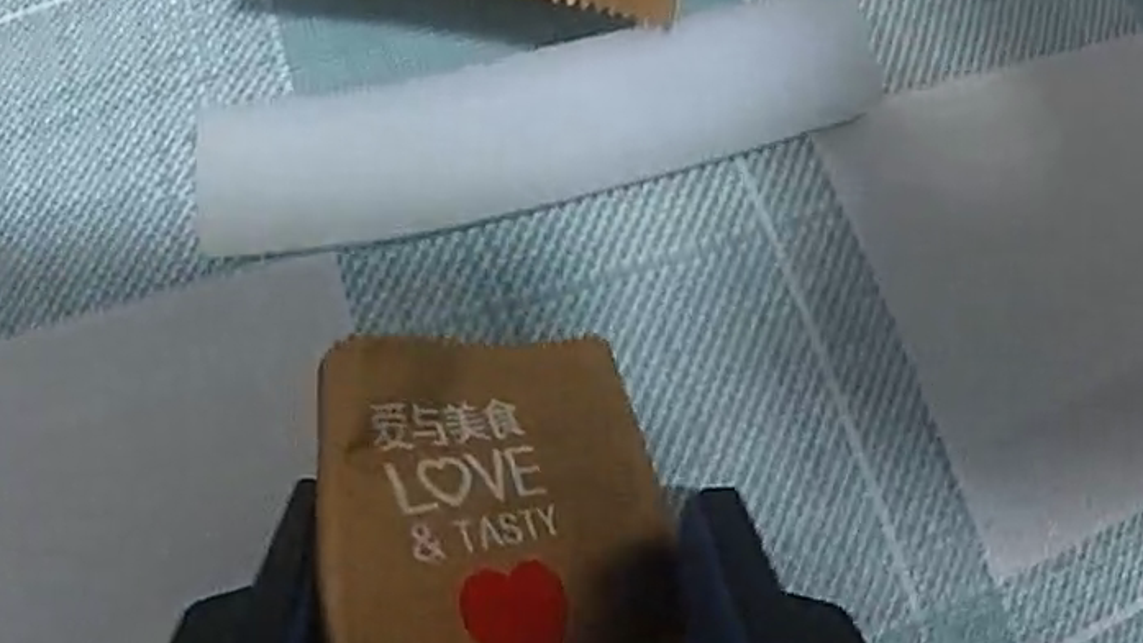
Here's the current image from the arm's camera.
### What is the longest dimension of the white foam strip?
0.097 meters

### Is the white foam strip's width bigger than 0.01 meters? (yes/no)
yes

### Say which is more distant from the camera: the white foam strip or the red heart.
the white foam strip

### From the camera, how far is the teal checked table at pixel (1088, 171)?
0.143 meters

